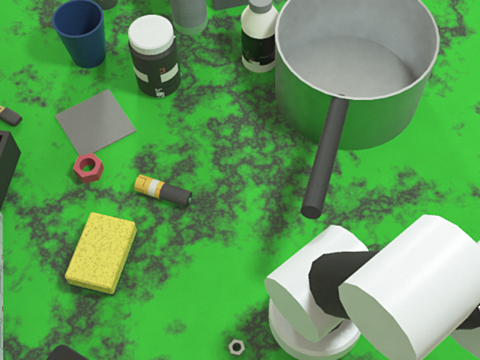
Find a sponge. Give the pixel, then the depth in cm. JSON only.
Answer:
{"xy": [101, 254], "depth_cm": 83.1}

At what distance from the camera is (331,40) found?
101.5cm

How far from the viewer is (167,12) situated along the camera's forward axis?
1051 mm

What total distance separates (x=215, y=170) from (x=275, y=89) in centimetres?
14.1

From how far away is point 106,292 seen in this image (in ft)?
2.72

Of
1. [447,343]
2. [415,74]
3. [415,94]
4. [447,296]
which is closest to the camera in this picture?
[447,296]

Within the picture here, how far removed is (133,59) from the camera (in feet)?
3.01

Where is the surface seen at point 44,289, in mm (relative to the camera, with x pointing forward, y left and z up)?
(839, 229, -129)

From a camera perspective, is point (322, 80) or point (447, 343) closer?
point (447, 343)

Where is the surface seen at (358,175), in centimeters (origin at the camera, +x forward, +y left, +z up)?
(90.9, -15.0, 0.6)

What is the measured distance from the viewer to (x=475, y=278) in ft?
1.74

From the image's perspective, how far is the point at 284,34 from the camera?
3.091 feet

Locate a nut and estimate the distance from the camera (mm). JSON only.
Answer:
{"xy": [233, 344], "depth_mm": 797}

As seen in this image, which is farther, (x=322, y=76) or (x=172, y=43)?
(x=322, y=76)

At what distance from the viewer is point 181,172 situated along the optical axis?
0.92 meters

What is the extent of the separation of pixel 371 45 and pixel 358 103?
0.21 m

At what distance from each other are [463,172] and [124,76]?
0.47 m

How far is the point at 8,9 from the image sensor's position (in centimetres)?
105.9

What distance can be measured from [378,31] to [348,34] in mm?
45
